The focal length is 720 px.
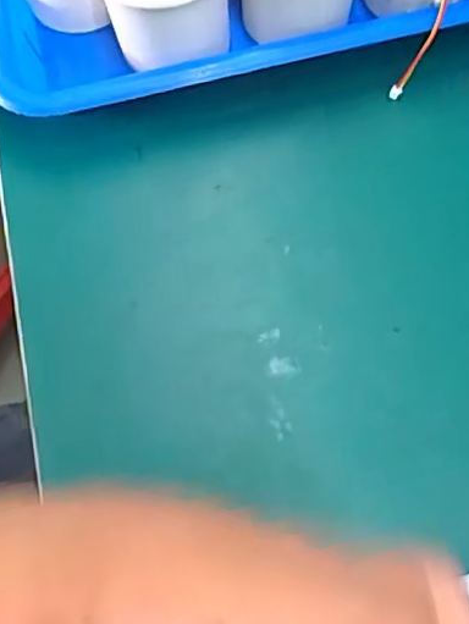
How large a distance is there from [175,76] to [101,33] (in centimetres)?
6.4

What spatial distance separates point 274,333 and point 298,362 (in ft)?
0.048

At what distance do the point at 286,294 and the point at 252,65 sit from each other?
10.0 centimetres

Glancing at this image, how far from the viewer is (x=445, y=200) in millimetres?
306

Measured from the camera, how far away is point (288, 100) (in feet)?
1.055

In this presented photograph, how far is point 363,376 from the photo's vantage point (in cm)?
27.6

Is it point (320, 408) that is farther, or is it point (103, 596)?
point (320, 408)

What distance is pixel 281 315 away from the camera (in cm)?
28.3

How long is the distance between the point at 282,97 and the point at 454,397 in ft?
0.506

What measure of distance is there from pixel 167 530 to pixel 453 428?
0.534 ft

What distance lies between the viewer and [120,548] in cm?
14.0

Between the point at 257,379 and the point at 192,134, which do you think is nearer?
the point at 257,379

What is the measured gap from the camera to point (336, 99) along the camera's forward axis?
1.040 ft

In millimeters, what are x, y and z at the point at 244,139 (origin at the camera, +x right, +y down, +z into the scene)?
(5, -78, 320)

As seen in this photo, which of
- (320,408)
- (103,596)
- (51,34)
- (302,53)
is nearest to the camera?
(103,596)

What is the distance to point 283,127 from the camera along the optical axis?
12.52 inches

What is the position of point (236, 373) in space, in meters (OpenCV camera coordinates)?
(0.001, 0.023, 0.276)

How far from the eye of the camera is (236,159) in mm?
316

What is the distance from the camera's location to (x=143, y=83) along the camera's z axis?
0.974 ft

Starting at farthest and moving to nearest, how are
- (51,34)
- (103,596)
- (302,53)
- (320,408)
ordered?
(51,34) > (302,53) > (320,408) > (103,596)

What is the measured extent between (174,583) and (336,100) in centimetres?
24.1

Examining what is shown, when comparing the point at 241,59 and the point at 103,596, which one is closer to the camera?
the point at 103,596

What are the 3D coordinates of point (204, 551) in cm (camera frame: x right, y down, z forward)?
(-0.5, 4.4, 13.6)
